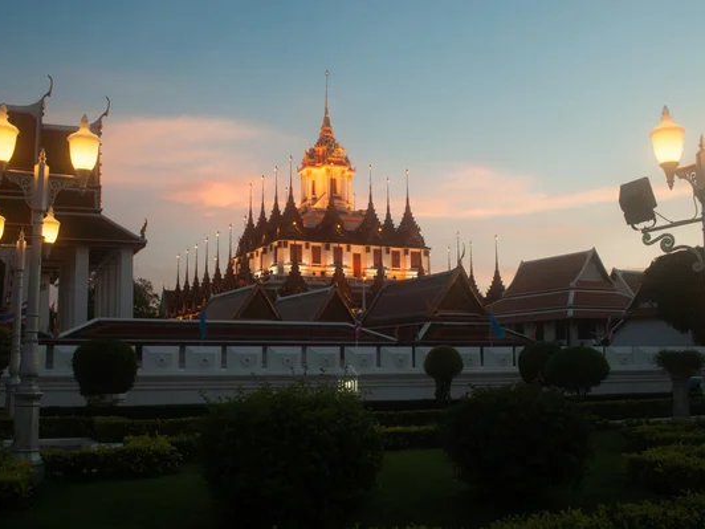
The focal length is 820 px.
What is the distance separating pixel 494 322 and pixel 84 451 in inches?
623

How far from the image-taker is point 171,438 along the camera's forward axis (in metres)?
12.4

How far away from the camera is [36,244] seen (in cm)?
1001

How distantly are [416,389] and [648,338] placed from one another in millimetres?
22723

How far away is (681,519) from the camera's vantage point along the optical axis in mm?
7219

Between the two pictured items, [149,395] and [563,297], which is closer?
[149,395]

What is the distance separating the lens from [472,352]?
23240 mm

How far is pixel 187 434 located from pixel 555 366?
965 centimetres

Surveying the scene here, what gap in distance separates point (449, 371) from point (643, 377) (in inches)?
320

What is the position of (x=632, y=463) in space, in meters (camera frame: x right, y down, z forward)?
(3.67, 2.60, 10.73)

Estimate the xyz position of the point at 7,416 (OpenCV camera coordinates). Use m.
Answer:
(-6.37, 2.81, 14.96)

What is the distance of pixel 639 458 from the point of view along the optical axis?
10586mm

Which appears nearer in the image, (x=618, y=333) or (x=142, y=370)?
(x=142, y=370)

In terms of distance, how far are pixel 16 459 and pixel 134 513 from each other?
1840mm

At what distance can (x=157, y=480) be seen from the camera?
10.5 meters

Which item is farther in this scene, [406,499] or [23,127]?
[23,127]

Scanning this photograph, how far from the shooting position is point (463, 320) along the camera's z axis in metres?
30.3

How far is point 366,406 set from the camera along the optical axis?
19.2 meters

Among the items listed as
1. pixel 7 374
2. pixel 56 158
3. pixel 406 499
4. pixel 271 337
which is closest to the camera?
pixel 406 499

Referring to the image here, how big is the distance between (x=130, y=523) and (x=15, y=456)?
8.03 ft

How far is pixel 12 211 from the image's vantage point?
29122mm

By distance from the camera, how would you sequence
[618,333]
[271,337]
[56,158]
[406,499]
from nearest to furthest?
[406,499] < [271,337] < [56,158] < [618,333]

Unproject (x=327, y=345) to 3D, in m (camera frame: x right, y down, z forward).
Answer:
(-0.76, 2.49, 25.13)
